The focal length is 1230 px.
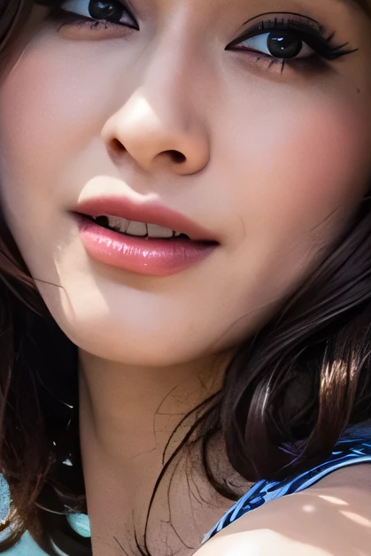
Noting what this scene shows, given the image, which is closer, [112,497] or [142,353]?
[142,353]

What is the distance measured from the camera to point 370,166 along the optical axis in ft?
4.56

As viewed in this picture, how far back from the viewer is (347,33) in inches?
53.3

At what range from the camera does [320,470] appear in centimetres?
121

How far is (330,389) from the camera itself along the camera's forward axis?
1.34 meters

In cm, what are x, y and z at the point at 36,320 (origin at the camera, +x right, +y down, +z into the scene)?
(-22, 6, 183)

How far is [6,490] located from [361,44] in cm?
152

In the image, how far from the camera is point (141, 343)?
52.1 inches

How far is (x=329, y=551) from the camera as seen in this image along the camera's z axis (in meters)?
1.01

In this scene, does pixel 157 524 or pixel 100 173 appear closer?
pixel 100 173

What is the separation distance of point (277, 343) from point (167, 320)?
136 millimetres

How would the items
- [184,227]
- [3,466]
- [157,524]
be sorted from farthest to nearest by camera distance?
1. [3,466]
2. [157,524]
3. [184,227]

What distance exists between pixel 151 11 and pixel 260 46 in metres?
0.13

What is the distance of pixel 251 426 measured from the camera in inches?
53.6

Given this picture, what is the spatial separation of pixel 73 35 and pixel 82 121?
0.39ft

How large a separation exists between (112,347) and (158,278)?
9 centimetres

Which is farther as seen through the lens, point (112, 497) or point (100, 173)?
point (112, 497)

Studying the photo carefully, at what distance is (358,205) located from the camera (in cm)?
141

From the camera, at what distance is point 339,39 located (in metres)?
1.35

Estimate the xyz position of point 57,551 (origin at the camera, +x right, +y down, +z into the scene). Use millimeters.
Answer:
(-226, 475, 2239)

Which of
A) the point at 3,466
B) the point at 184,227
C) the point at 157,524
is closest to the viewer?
the point at 184,227

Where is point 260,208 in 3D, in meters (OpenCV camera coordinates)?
(0.08, -0.07, 1.30)

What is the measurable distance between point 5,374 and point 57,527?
0.49 meters
